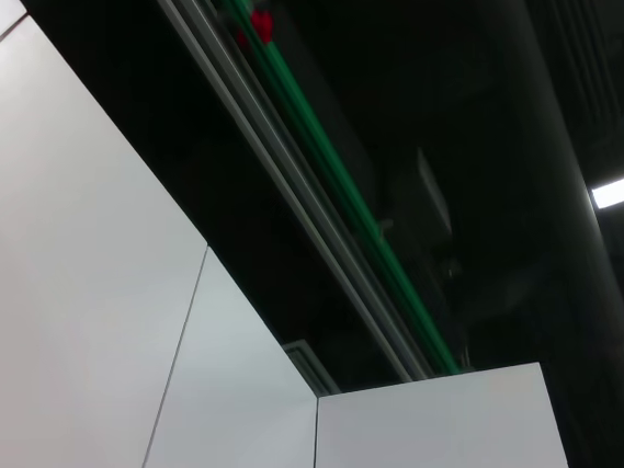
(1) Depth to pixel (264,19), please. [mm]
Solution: About 2251 millimetres.
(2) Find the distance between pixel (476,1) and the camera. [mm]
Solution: About 2579 millimetres.
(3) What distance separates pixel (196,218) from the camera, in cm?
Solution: About 297.7 centimetres.
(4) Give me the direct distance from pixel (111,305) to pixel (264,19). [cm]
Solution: About 169.1 centimetres.
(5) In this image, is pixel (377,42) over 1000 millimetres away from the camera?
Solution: Yep.
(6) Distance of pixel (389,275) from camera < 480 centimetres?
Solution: Yep.
